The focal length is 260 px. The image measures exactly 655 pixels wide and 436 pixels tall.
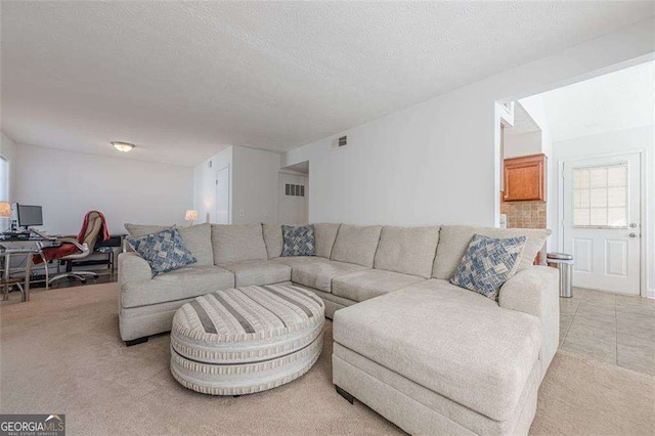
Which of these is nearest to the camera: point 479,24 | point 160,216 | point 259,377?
point 259,377

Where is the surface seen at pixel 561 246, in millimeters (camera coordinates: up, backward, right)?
(-448, -4180, 3719)

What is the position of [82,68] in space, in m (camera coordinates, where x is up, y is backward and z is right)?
(1.33, -2.34, -2.18)

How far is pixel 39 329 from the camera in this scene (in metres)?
2.35

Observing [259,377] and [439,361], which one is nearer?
[439,361]

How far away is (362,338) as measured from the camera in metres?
1.36

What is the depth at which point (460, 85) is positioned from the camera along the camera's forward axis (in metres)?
2.63

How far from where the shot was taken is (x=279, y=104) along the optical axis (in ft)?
10.4

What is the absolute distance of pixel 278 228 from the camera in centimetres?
381

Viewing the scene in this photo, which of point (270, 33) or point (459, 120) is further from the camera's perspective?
point (459, 120)

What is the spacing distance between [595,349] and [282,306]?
2.45 metres

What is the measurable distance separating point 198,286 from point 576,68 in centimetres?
363

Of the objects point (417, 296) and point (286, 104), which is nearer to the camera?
point (417, 296)

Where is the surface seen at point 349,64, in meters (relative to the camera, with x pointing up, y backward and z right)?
(1.33, -2.28, 0.19)

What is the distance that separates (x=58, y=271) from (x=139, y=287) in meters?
4.54

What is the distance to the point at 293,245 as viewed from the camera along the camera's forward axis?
12.1 feet

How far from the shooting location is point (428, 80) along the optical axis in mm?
2533

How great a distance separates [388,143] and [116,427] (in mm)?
3423

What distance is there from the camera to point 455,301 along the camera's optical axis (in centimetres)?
170

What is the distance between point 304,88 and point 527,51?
195 cm

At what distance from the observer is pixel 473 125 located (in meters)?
2.61

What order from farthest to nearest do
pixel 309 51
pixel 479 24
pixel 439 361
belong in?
pixel 309 51, pixel 479 24, pixel 439 361

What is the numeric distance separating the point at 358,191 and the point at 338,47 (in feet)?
6.73
